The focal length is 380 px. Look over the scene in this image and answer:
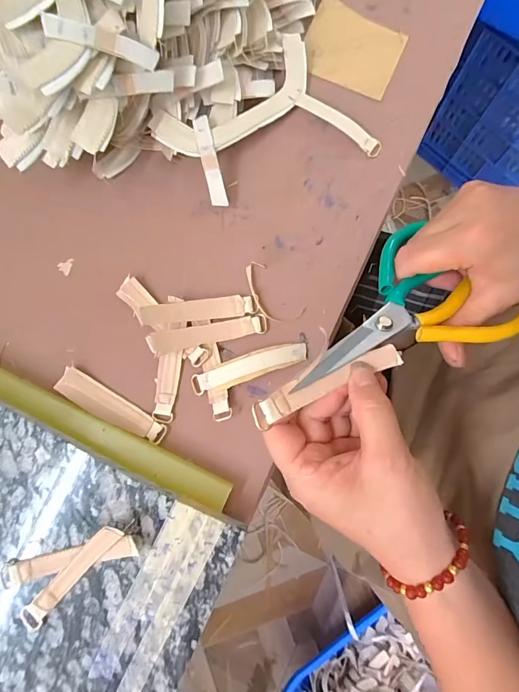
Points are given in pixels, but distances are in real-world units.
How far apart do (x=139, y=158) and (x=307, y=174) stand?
0.16m

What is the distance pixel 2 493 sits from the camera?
0.894 ft

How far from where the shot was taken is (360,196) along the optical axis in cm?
33.7

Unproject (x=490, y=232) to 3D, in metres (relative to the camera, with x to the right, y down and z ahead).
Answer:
(0.134, -0.066, 0.221)

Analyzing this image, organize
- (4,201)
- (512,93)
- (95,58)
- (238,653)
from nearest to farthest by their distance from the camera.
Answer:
(95,58), (4,201), (512,93), (238,653)

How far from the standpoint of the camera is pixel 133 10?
0.26m

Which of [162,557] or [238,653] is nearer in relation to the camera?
[162,557]

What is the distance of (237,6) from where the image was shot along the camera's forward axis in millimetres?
298

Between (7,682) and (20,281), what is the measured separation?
29.5 cm

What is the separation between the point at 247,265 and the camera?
0.33 meters

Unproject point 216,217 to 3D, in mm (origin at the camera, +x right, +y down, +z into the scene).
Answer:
(-39, -115, 340)

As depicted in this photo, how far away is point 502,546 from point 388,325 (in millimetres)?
153

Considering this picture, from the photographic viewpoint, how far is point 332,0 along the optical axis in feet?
1.20

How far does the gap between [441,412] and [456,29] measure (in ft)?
1.18

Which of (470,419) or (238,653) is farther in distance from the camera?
(238,653)

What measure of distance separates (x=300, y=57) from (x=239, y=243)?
17.7 cm

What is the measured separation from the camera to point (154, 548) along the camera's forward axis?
26.5 cm

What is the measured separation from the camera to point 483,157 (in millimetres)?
952

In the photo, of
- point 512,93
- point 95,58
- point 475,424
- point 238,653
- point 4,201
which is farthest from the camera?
point 238,653

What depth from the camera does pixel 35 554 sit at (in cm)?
26.5

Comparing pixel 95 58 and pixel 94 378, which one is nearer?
pixel 95 58

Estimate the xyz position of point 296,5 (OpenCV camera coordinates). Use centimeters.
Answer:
(3.3, -30.4, 34.0)

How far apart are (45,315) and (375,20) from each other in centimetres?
41.4
